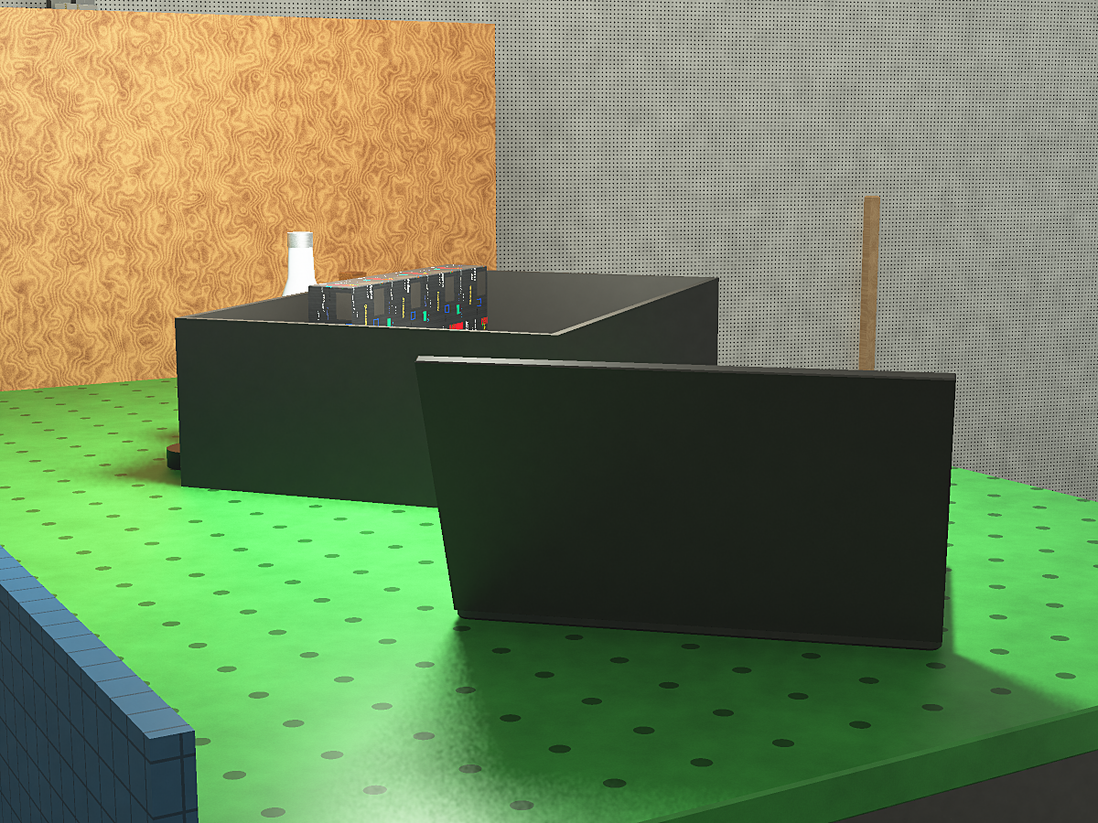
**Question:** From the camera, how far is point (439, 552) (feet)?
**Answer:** 4.6 ft

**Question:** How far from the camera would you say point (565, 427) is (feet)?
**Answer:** 3.6 ft

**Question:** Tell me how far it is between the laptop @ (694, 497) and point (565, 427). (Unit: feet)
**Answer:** 0.3 ft

